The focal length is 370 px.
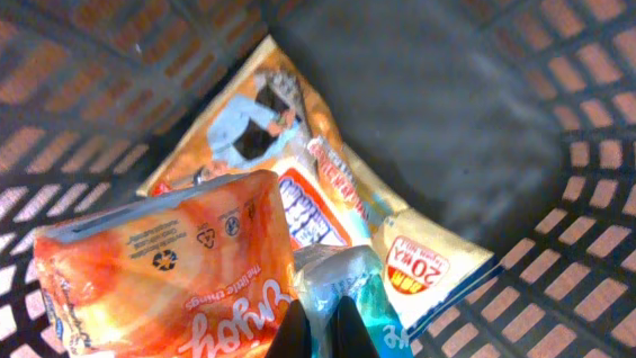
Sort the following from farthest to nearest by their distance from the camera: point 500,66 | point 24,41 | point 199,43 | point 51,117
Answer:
point 500,66 → point 199,43 → point 51,117 → point 24,41

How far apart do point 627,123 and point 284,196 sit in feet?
0.699

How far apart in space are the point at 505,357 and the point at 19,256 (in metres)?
0.295

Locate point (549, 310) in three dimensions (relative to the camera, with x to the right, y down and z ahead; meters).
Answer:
(0.135, 0.077, 0.206)

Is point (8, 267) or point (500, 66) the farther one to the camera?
point (500, 66)

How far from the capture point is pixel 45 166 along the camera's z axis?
0.564ft

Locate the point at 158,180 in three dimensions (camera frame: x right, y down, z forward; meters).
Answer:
(-0.104, 0.001, 0.241)

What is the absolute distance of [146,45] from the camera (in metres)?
0.158

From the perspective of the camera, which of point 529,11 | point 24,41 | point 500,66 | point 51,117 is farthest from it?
point 500,66

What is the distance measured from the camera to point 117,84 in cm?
16.3

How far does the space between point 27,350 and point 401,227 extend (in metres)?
0.247

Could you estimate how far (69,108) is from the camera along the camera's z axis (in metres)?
0.152

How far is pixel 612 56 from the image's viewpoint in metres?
0.190

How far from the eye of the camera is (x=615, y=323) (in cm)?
17.7

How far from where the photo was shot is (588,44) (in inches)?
7.76

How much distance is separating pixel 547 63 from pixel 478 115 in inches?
2.13

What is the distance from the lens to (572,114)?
24.1cm

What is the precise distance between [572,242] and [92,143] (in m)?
0.287

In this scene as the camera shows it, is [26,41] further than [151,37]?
No

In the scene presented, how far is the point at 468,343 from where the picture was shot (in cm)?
22.9

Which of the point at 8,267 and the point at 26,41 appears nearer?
the point at 26,41

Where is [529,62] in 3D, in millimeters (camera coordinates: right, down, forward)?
(140, -77, 239)

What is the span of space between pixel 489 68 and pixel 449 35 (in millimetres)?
37
